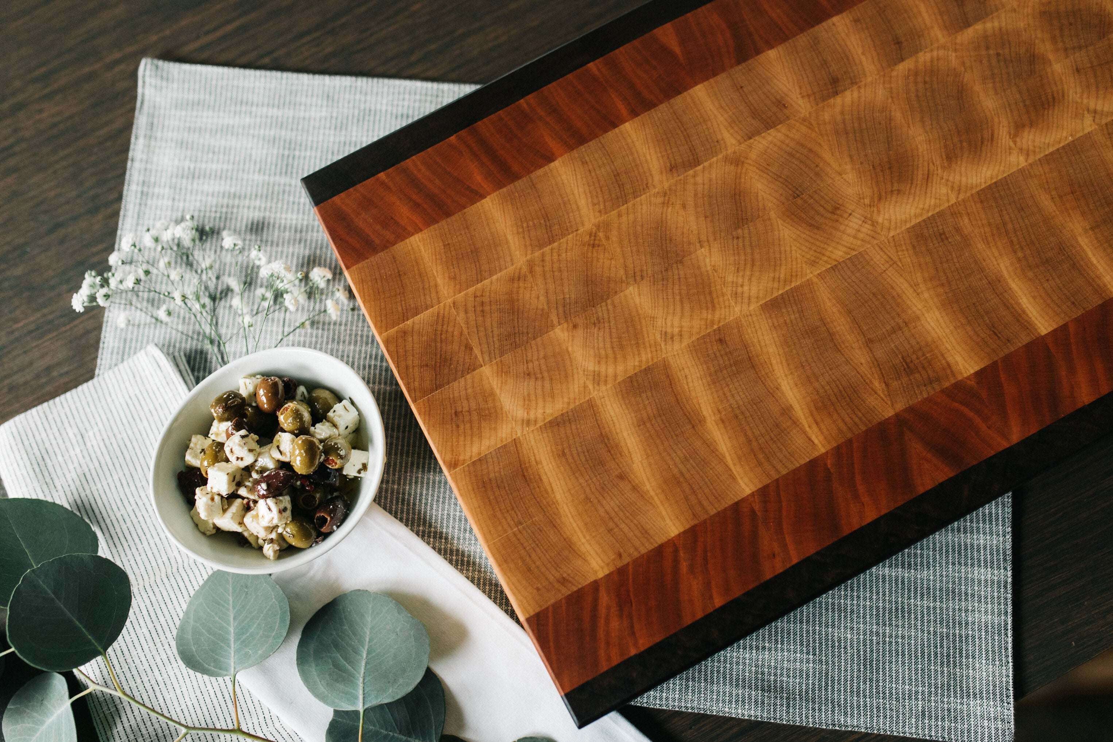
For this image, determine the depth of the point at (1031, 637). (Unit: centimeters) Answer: 50.0
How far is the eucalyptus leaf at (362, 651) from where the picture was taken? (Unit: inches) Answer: 17.4
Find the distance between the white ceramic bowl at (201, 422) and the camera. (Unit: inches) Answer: 16.9
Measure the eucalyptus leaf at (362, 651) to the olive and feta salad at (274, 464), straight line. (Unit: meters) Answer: 0.111
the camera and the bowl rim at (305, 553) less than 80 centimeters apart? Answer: Yes.
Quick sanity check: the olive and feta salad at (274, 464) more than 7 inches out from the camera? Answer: Yes.
